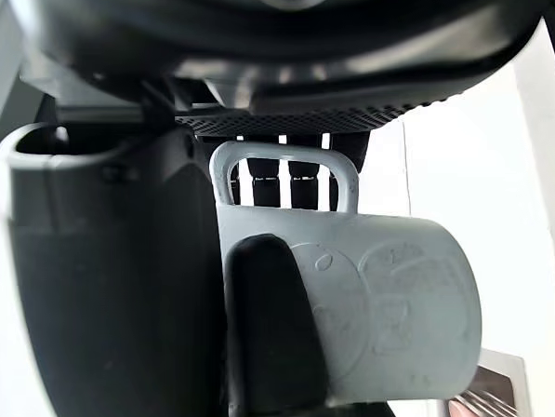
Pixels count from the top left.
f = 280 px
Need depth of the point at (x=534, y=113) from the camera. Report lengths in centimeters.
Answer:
27.3 centimeters.
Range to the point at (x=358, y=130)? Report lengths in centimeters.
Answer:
10.0 centimeters.
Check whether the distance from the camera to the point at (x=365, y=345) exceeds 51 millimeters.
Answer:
Yes.
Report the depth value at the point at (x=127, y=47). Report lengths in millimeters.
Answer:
45 millimeters.
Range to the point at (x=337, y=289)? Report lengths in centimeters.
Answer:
7.9 centimeters.
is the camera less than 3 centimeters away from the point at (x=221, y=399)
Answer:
No.
